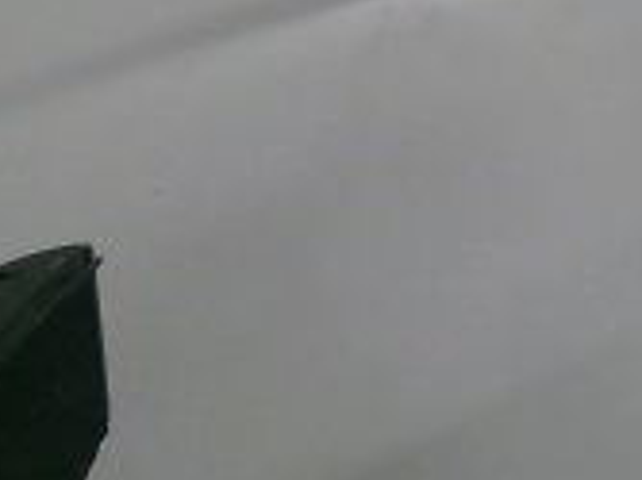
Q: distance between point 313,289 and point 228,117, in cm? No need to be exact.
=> 5 cm
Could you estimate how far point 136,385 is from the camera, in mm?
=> 155 mm
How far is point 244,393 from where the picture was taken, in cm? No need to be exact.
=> 15 cm
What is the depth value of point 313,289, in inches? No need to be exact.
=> 7 in
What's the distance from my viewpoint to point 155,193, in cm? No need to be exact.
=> 18 cm
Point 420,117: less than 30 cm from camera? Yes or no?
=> yes
